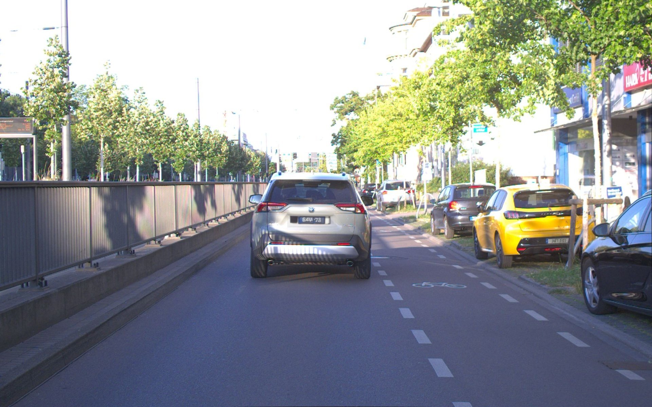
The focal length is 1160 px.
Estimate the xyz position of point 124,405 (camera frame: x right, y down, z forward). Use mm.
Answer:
(-1357, 1394, 7913)

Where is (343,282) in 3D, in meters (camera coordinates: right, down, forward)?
(0.29, 1.24, 17.57)

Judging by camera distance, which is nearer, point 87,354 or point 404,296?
point 87,354

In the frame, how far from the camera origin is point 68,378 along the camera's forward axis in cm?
881

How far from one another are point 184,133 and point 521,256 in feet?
172

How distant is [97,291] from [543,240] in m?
9.89

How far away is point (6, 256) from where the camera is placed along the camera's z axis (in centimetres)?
952

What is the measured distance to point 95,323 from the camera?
10990 mm

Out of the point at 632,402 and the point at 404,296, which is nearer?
the point at 632,402

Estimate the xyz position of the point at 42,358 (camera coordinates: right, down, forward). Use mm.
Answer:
(-2163, 1213, 8938)

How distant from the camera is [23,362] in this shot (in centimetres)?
866

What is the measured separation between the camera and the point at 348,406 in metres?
7.98

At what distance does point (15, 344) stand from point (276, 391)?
214 cm

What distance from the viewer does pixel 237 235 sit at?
2842cm

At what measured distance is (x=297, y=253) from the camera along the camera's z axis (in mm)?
16711

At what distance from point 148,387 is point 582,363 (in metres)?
3.84

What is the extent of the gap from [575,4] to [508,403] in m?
9.93

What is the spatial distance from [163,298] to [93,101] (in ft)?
125

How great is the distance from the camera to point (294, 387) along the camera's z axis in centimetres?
864

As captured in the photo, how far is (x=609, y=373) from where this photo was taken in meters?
9.47

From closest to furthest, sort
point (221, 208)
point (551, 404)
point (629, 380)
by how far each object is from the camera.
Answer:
point (551, 404), point (629, 380), point (221, 208)

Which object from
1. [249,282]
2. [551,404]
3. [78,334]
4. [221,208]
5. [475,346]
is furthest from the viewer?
[221,208]
